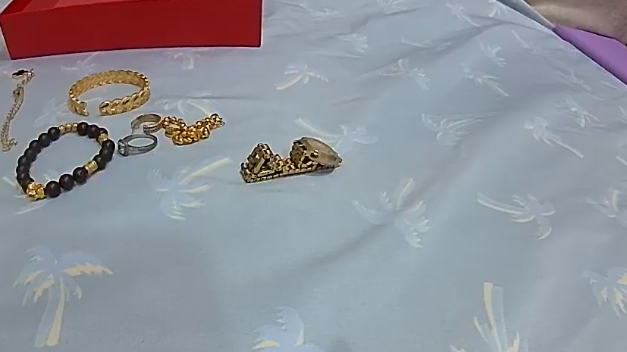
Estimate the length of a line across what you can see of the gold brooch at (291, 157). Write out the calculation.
Physical size ≈ 5.1 cm
Edges: (241, 165), (336, 151)
Apparent size = √((336 − 241)² + (165 − 151)²) = 96 px
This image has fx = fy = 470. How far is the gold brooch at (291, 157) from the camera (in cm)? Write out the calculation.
Distance = focal length × physical size ÷ apparent size = 470 × 5.1 ÷ 96 = 25.0 cm
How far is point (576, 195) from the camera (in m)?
0.24
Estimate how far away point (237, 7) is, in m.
0.35
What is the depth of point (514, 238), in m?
0.21
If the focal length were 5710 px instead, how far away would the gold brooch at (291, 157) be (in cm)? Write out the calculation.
Distance = focal length × physical size ÷ apparent size = 5710 × 5.1 ÷ 96 = 303.3 cm
